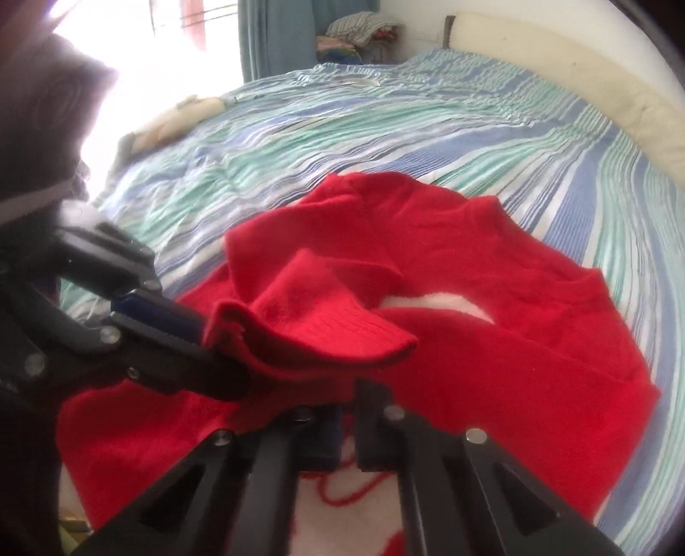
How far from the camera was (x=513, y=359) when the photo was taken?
12.5 cm

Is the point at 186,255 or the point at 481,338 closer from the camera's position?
the point at 481,338

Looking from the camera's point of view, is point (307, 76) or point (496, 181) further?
point (307, 76)

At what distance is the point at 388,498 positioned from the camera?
0.096 m

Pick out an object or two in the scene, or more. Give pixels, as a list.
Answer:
- cream headboard (556,72)
- blue curtain (274,34)

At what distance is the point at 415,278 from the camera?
0.171 meters

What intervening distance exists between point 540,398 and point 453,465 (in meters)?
0.095

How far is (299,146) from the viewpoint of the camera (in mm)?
295

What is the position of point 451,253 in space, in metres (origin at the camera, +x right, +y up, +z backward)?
(0.077, 0.030, -0.182)

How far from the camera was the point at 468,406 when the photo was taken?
0.117m

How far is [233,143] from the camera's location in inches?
12.75

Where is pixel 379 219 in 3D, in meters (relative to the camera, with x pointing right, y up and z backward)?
(0.026, 0.059, -0.204)

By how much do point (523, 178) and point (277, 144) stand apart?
1.068 feet

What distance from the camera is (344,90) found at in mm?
530

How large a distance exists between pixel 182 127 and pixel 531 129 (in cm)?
91.2

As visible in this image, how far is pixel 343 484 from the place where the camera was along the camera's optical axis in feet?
0.330

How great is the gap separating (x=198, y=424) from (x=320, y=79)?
0.983 m

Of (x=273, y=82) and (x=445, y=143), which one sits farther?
(x=273, y=82)
